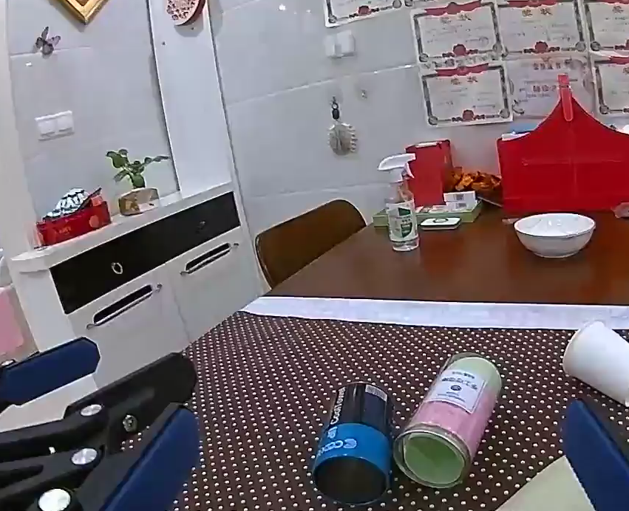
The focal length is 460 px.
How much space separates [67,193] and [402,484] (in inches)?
63.75

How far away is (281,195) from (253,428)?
1.367 m

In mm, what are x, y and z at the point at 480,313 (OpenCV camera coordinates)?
(248, 87, 648)

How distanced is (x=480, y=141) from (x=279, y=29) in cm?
84.9

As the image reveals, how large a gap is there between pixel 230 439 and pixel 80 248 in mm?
1030

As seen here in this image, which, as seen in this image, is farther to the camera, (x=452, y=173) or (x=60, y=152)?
(x=60, y=152)

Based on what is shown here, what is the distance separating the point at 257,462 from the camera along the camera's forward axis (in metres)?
0.442

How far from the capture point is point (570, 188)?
1055 millimetres

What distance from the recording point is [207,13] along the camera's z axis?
1.677 m

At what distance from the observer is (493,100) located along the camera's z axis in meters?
1.274

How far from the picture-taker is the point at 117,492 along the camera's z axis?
0.245ft

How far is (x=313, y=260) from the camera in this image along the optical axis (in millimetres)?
1199

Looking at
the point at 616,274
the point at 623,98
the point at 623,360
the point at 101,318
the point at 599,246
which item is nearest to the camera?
the point at 623,360

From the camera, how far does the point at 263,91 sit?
167.8 cm

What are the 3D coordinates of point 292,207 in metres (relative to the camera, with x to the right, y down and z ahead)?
(-0.088, -0.190, 1.785)

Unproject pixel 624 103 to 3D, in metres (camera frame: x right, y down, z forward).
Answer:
(0.889, -0.467, 1.060)

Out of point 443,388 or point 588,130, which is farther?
point 588,130

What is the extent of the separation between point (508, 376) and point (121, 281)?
49.62 inches

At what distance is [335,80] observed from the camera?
1521 mm

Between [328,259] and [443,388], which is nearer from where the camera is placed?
[443,388]

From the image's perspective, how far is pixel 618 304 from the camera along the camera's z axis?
0.562 meters

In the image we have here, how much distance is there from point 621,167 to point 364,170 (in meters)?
0.868

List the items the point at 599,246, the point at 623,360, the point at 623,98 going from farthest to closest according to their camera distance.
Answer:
the point at 623,98 > the point at 599,246 > the point at 623,360
